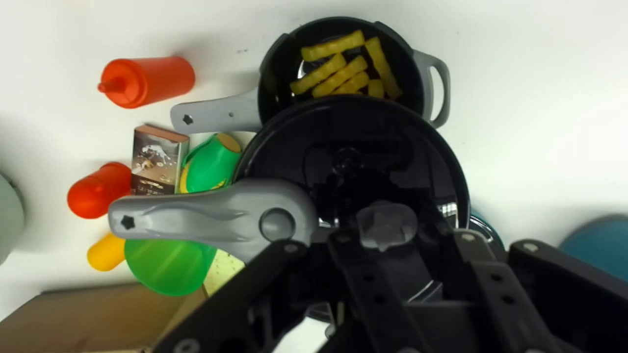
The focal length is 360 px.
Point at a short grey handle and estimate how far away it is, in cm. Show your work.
Location: (426, 62)
Opposite edges: (429, 55), (441, 125)
Size in the image = √((441 − 429)² + (125 − 55)²) = 71 px
Real size ≈ 4.7 cm
Depth = focal length × real size ÷ size in the image = 360 × 4.7 ÷ 71 = 23.8 cm
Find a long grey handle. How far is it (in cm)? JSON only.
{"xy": [236, 217], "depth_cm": 17.5}
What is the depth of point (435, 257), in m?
0.140
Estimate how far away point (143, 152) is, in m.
0.351
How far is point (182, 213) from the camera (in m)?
0.176
